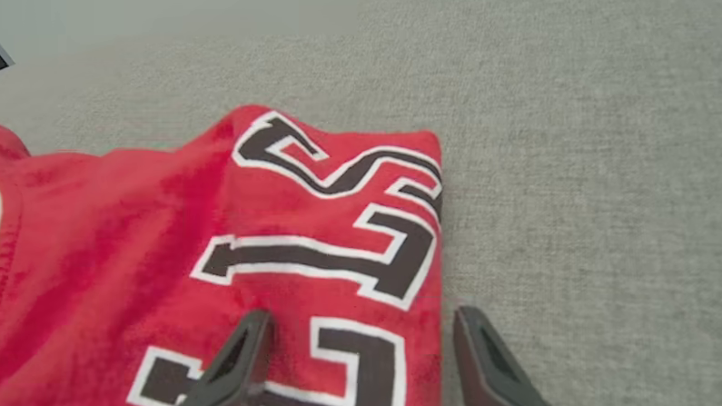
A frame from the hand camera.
[request] distance from camera to point (541, 348)?
[reply] 0.099 m
[request] Can you tell how far point (317, 235) is from the camera?
[reply] 0.104 m
[request] From point (249, 55), how far is point (667, 36)?
[reply] 0.203 m
[request] From the camera's viewpoint, is point (667, 36) closer in than point (458, 27)?
[reply] yes
[request] Point (677, 116) is how far from the camera?
[reply] 0.142 m
